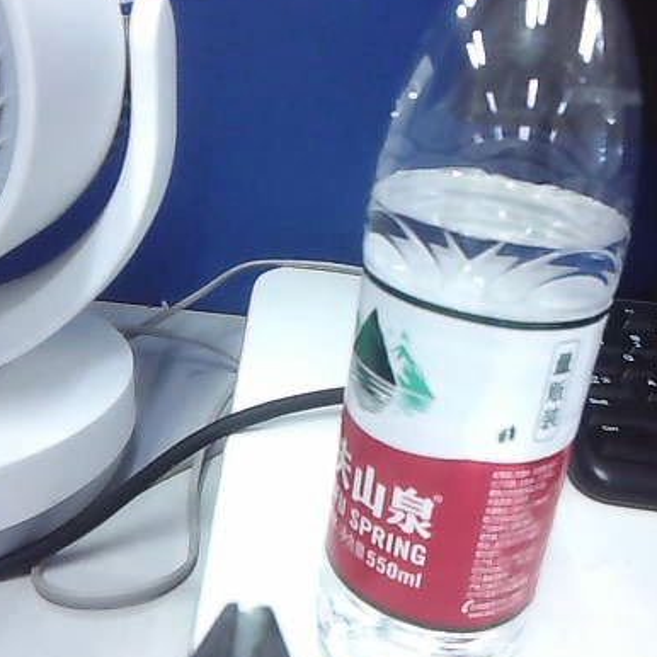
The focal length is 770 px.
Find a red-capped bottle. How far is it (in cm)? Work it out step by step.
Location: (502, 191)
Endpoints: (364, 278), (605, 313)
Apparent size = sqrt((605 - 364)^2 + (313 - 278)^2) = 244 px
Actual size ≈ 5.6 cm
Distance from the camera = focal length * actual size / apparent size = 770 * 5.6 / 244 = 17.7 cm
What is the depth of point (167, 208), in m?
0.518
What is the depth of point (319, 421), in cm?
34.7
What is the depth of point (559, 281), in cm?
16.9
